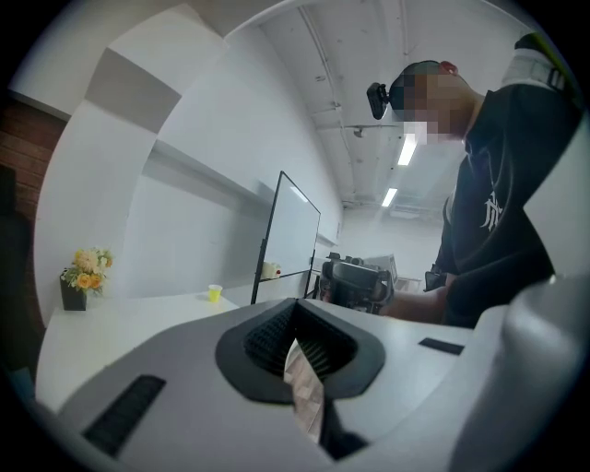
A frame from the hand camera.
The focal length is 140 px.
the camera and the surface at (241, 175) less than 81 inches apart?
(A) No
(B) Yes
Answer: B
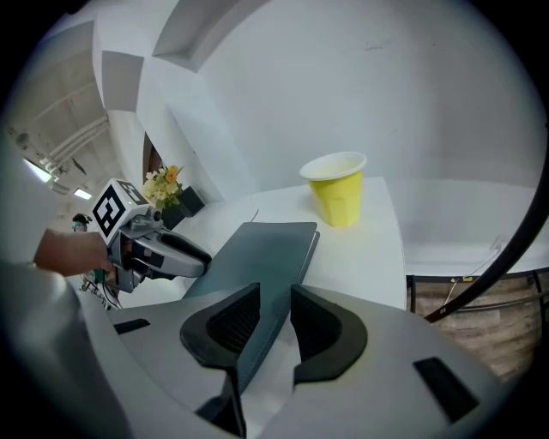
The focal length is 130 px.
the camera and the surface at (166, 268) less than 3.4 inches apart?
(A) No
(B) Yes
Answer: A
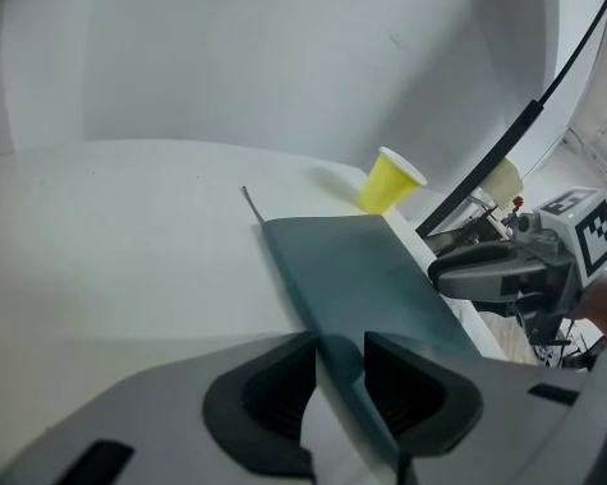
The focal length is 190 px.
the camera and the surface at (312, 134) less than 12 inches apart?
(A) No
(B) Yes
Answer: A
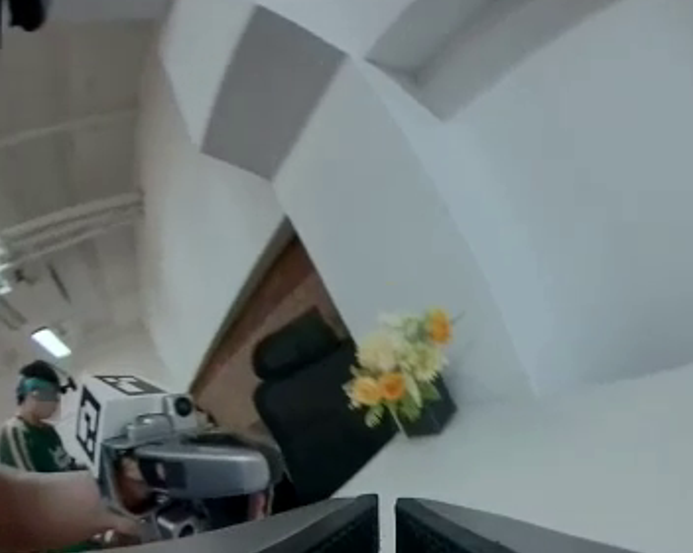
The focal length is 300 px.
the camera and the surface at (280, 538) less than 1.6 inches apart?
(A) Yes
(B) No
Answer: B
